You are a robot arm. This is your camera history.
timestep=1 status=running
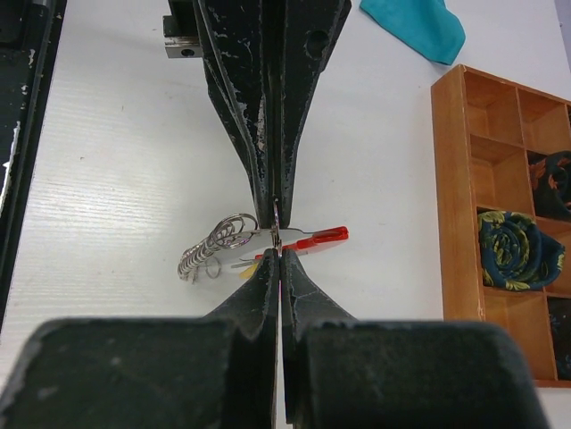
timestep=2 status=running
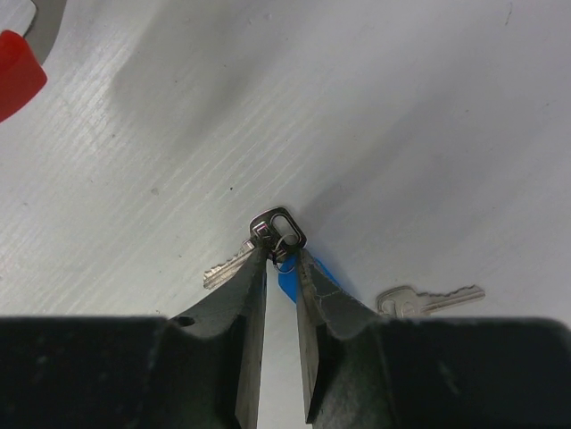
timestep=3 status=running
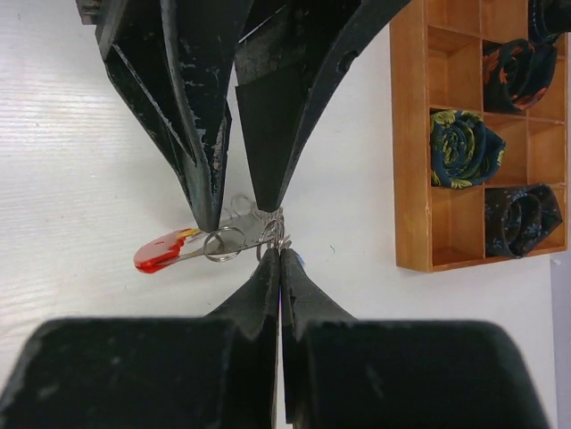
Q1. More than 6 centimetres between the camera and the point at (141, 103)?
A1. Yes.

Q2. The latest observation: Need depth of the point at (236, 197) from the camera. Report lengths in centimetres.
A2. Seen from the camera, the point at (236, 197) lies at a depth of 31.7 centimetres.

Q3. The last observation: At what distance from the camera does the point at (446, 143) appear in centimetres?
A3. Looking through the camera, the point at (446, 143) is about 37.6 centimetres away.

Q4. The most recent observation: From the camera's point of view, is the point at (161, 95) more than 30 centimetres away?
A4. No.

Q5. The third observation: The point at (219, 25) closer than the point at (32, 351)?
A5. No.

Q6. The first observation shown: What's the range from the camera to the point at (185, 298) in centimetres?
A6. The distance between the lens and the point at (185, 298) is 29.0 centimetres.

